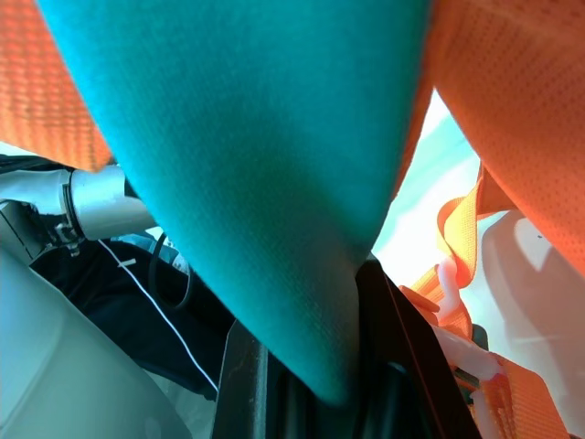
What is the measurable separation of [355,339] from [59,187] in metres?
0.284

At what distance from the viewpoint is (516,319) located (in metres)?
0.213

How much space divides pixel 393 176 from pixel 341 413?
0.042 m

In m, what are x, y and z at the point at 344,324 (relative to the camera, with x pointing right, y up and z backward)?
(0.010, -0.018, -0.062)

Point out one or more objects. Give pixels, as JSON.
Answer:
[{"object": "teal strap", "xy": [257, 183]}]

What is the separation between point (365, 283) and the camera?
0.071m

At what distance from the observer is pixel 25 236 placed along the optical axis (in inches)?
10.30

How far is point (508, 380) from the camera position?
10.3cm

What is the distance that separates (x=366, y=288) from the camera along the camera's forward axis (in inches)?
2.74

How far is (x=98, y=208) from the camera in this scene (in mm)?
281

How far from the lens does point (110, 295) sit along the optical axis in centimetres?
79.6

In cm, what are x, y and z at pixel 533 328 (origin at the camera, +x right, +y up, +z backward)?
(14.1, -6.3, -20.4)

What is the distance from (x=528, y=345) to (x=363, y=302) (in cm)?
19.1

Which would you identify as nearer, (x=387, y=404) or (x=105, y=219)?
(x=387, y=404)

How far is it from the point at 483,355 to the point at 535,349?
0.416 feet

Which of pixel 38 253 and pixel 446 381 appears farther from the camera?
pixel 38 253

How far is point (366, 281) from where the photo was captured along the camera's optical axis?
0.233 feet

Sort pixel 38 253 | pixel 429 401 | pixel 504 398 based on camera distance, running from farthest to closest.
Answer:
pixel 38 253, pixel 504 398, pixel 429 401
